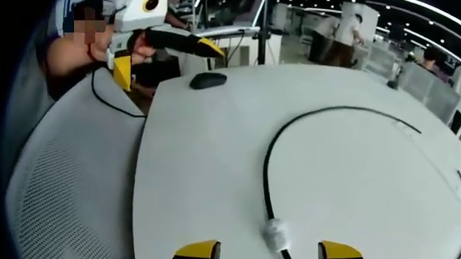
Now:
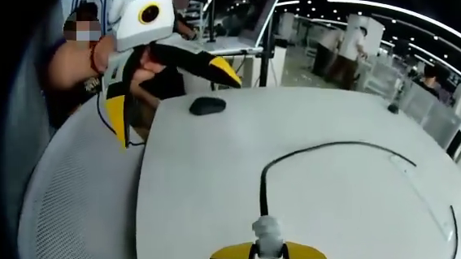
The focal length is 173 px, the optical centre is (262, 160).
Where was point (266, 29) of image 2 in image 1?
[261, 12]
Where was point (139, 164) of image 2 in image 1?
[139, 135]
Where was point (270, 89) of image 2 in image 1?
[270, 66]
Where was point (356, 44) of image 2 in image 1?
[352, 30]
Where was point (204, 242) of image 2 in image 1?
[209, 203]
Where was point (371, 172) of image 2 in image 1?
[379, 135]
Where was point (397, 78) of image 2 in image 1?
[394, 62]
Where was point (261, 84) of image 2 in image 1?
[260, 63]
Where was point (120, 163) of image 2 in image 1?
[119, 135]
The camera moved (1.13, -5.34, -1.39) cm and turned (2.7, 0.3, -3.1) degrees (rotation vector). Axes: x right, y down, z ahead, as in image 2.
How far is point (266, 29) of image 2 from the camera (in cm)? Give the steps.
Match in image 1: (261, 12)
Lens distortion: too large to triangulate
Depth by eye ≈ 52.8 cm
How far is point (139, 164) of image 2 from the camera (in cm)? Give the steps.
Match in image 1: (139, 135)
Lens distortion: too large to triangulate
Depth by eye ≈ 29.7 cm
